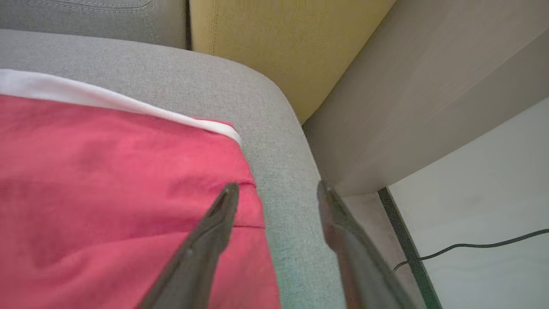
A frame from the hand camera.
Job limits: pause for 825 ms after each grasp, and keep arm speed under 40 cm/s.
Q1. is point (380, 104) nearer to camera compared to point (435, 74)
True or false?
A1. false

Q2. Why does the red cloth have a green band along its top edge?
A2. The band along the top edge of the red cloth is white, not green.

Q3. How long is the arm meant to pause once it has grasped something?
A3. 825 ms

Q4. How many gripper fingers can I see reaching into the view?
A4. Two gripper fingers are visible.

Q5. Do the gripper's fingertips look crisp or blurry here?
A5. Rather blurry

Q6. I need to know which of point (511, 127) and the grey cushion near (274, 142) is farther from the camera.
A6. point (511, 127)

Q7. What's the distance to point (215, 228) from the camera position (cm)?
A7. 8.2 cm

